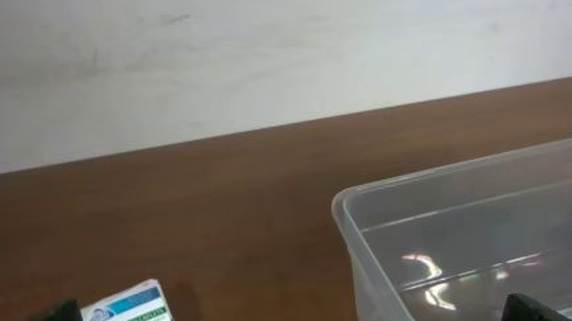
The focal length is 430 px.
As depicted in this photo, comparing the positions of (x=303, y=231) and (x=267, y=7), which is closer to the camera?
(x=303, y=231)

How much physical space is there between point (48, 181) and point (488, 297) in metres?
0.525

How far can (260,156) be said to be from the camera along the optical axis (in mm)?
553

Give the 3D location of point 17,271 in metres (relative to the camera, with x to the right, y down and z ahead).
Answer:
(-0.251, 0.104, 0.404)

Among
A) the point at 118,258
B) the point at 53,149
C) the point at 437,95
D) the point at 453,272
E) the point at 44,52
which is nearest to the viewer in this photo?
the point at 453,272

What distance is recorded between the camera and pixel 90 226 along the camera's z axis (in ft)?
1.498

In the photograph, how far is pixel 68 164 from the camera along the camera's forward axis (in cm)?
60.0

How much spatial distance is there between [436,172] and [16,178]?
54.6 centimetres

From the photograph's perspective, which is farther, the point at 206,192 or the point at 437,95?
the point at 437,95

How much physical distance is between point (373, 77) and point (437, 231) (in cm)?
36.0

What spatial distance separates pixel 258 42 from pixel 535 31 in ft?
1.357

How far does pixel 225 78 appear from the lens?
587mm

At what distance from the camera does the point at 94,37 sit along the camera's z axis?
1.771 ft

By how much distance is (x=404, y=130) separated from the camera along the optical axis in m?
0.571

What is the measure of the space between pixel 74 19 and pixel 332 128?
354mm

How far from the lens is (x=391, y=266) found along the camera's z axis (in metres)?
0.308

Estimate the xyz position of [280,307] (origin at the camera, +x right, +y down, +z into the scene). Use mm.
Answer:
(-4, 113, 327)

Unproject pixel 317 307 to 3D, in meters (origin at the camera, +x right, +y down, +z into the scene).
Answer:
(0.024, 0.111, 0.322)

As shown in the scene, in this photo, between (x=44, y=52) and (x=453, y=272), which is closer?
(x=453, y=272)

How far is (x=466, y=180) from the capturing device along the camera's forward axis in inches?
11.38

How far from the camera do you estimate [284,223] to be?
421 millimetres

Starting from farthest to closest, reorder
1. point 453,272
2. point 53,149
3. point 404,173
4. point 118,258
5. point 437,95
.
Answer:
1. point 437,95
2. point 53,149
3. point 404,173
4. point 118,258
5. point 453,272

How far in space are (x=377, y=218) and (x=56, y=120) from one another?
1.565 ft
